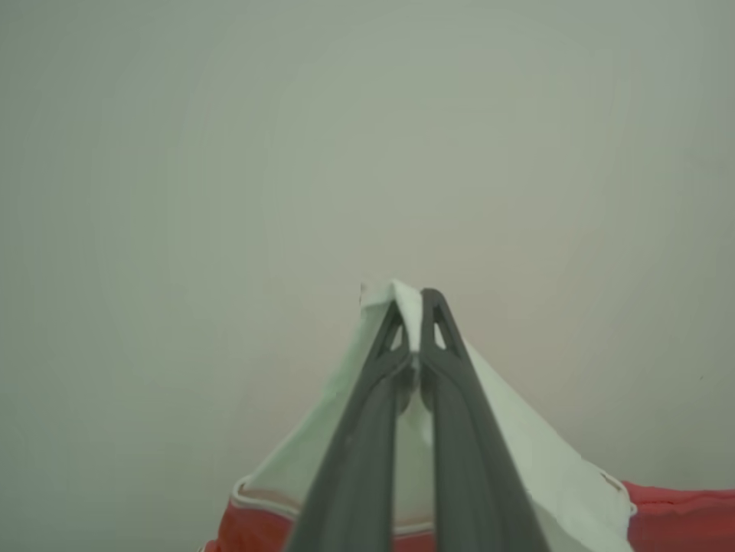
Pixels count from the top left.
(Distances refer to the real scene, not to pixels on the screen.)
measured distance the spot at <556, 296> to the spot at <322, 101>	35.1 centimeters
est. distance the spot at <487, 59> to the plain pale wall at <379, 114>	13.2 centimeters
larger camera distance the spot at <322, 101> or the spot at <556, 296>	The spot at <556, 296>
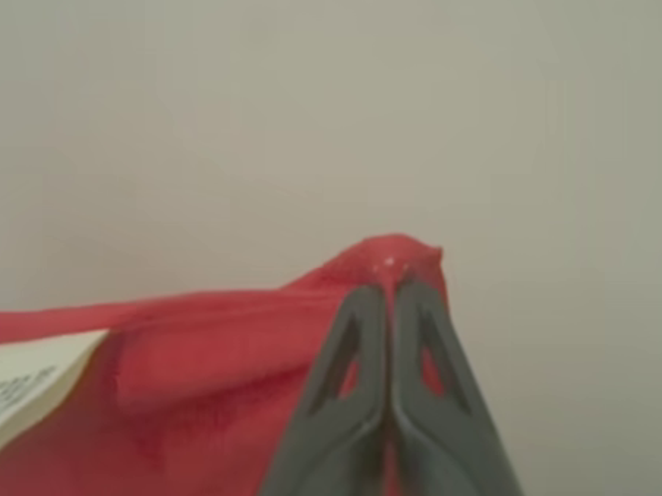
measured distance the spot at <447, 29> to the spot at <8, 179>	28.2 centimeters
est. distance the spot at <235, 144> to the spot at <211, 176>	2.5 centimeters
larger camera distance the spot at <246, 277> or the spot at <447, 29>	The spot at <246, 277>
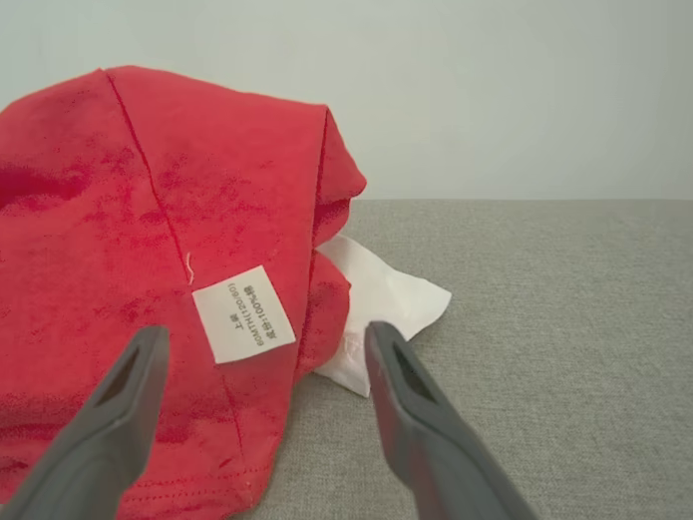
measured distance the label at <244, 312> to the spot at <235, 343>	1.2 centimeters
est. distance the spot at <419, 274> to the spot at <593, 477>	14.8 centimeters
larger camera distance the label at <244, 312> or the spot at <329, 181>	The spot at <329, 181>
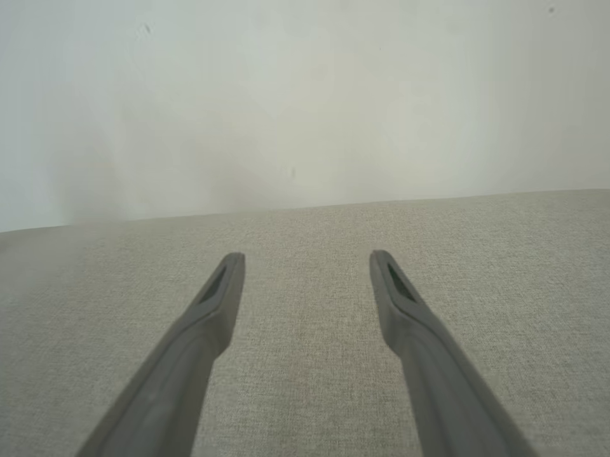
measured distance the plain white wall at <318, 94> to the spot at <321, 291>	36.8 centimeters
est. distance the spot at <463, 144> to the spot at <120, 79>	57.3 centimeters
